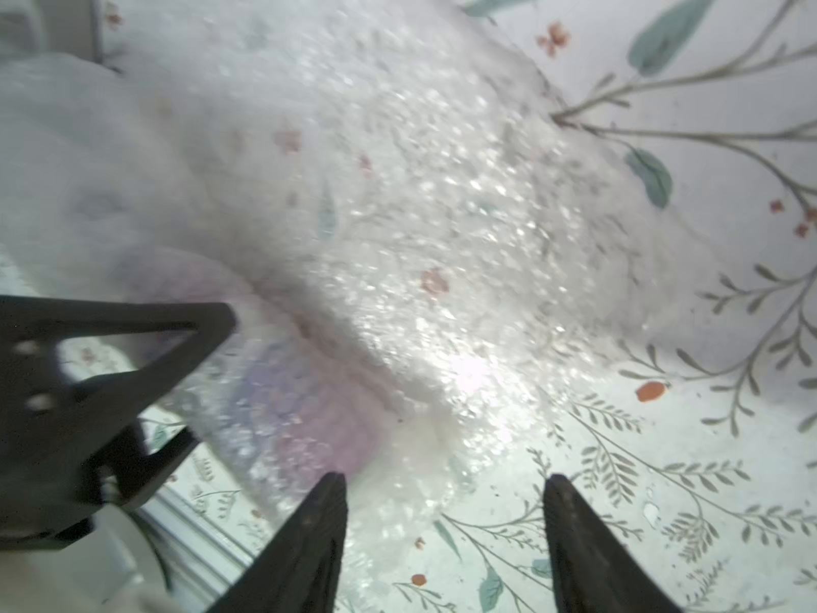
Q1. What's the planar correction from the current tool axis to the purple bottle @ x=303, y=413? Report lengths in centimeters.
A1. 6.4 cm to the left, 2.1 cm down

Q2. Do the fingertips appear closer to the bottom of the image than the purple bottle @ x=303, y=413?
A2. Yes

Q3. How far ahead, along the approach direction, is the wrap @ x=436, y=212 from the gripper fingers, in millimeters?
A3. About 95 mm

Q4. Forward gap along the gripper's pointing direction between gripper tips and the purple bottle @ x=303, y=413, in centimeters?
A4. About 5.1 cm

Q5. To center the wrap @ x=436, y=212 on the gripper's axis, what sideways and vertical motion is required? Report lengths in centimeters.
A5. 0.5 cm to the left, 5.1 cm up

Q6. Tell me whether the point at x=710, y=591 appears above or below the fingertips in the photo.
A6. Below

